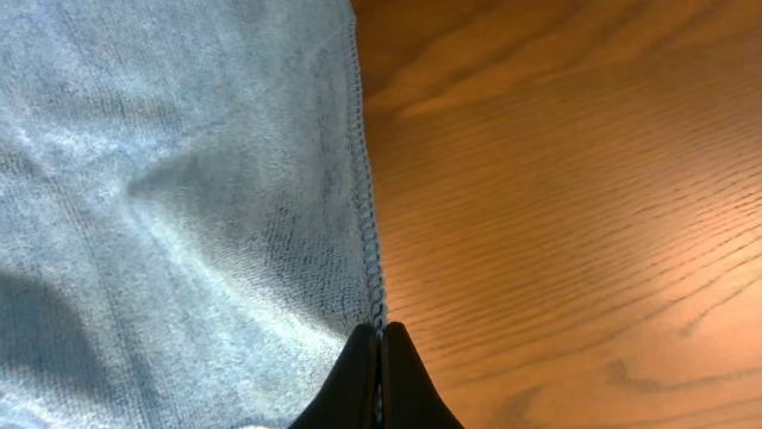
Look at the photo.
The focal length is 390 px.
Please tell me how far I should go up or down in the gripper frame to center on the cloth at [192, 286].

1.8 in down.

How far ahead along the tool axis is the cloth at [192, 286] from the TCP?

3.6 in.

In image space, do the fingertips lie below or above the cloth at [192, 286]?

Below.

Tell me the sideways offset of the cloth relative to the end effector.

3.8 in to the left.

